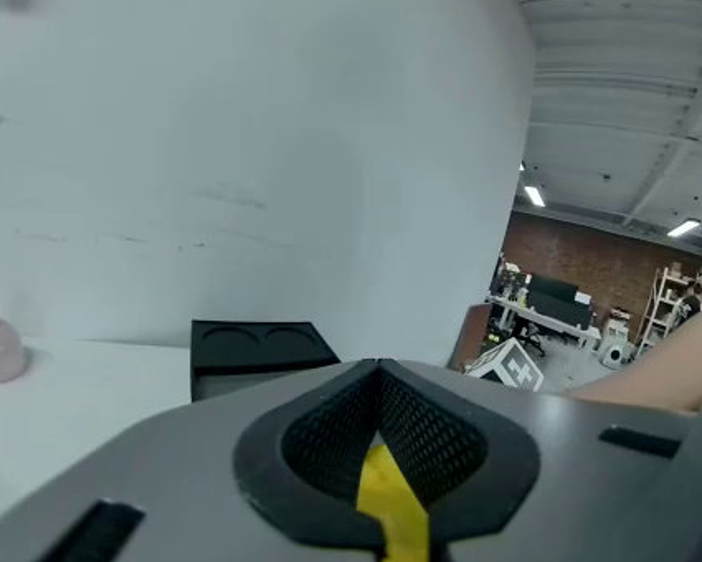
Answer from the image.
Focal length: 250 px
Quick one: the spot at pixel x=479, y=394 nearer the lens than the spot at pixel x=578, y=123?
=> Yes
What depth would a depth sensor at the camera report for the spot at pixel x=498, y=176? Answer in a sentence.
=> The depth of the spot at pixel x=498, y=176 is 103.2 centimeters.
Which is further into the scene, the spot at pixel x=251, y=109 or the spot at pixel x=532, y=185? Answer in a sentence.
=> Given the spot at pixel x=251, y=109 and the spot at pixel x=532, y=185, the farther one from the lens is the spot at pixel x=532, y=185.
Now determine: the spot at pixel x=521, y=351 or the spot at pixel x=379, y=58, which is farther from the camera? Answer in a sentence.
=> Seen from the camera, of the spot at pixel x=521, y=351 and the spot at pixel x=379, y=58 the further one is the spot at pixel x=379, y=58.
